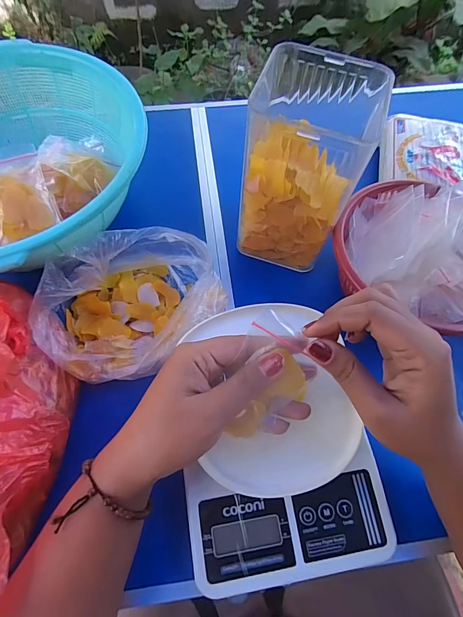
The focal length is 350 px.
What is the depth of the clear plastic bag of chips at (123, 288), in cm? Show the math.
Opposite edges: (31, 305), (226, 305)
Real size ≈ 18.9 cm
Size in the image = 226 − 31 = 195 px
Depth = focal length × real size / size in the image = 350 × 18.9 / 195 = 33.9 cm
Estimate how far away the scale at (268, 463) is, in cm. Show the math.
Opposite edges: (281, 302), (281, 586)
Real size ≈ 23.9 cm
Size in the image = 586 − 302 = 284 px
Depth = focal length × real size / size in the image = 350 × 23.9 / 284 = 29.5 cm
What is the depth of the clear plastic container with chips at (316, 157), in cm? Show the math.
Opposite edges: (332, 52), (278, 265)
Real size ≈ 22.1 cm
Size in the image = √((332 − 278)² + (265 − 52)²) = 220 px
Depth = focal length × real size / size in the image = 350 × 22.1 / 220 = 35.2 cm
